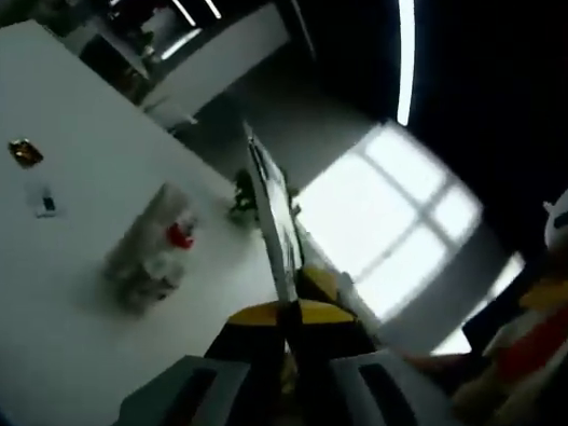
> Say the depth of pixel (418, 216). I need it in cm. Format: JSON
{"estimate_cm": 222.5}
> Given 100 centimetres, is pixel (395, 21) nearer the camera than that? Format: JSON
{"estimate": false}
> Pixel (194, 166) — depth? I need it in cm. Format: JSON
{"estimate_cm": 116.3}
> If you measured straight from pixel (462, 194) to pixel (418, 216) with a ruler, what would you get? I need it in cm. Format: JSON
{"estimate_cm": 67.9}
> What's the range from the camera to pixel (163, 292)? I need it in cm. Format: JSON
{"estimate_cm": 27.4}
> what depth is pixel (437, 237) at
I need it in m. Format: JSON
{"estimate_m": 2.097}
